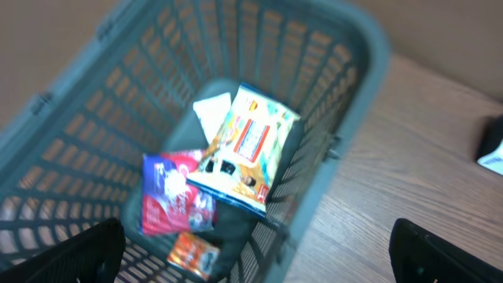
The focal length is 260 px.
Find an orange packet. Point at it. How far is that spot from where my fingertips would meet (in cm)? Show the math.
Where the fingertips would meet: at (249, 232), depth ≈ 9.5 cm
Orange packet: at (192, 255), depth ≈ 41.7 cm
Ahead = object depth − fingertip depth = 41.7 − 9.5 = 32.2 cm
Right of the fingertips ≈ -9.6 cm
Down from the fingertips ≈ 15.2 cm
Distance = √(ahead² + right² + down²) = √(32.2² + (-9.6)² + 15.2²) = 36.9 cm
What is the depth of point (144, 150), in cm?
43.7
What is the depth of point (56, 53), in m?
0.56
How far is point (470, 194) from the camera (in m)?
0.50
